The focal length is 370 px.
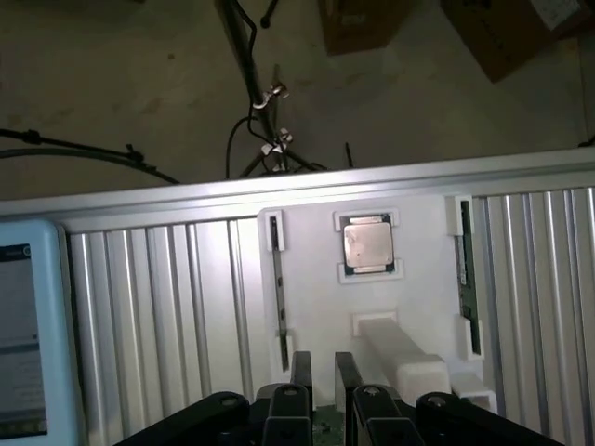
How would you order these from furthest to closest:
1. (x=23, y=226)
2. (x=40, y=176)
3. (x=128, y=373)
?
(x=40, y=176) > (x=128, y=373) > (x=23, y=226)

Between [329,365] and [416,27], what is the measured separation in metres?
1.245

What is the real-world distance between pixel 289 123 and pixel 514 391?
39.72 inches

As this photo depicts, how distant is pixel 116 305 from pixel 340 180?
0.244m

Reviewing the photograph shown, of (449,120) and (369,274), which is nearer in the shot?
(369,274)

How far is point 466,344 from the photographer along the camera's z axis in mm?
317

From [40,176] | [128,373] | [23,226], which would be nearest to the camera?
[23,226]

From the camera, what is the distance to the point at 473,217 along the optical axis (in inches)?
13.64

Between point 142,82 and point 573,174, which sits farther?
point 142,82

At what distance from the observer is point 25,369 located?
312 mm

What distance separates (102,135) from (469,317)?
1.240 m

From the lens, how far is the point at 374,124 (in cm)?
119.3

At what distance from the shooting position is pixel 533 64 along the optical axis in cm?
121.3

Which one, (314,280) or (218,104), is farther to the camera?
(218,104)

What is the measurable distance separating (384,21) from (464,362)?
1.015m

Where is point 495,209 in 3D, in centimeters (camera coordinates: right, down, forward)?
(19.0, -1.7, 34.8)

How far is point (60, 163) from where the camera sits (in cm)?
119.3

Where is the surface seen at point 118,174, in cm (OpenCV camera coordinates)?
(-58.2, -17.4, 118.9)

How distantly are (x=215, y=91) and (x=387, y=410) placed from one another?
1.239 metres

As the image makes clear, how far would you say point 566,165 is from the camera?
0.347 metres

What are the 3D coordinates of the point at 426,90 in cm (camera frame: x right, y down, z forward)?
(42.8, -45.3, 120.4)

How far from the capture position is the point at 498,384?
1.136ft

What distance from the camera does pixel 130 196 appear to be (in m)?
0.348
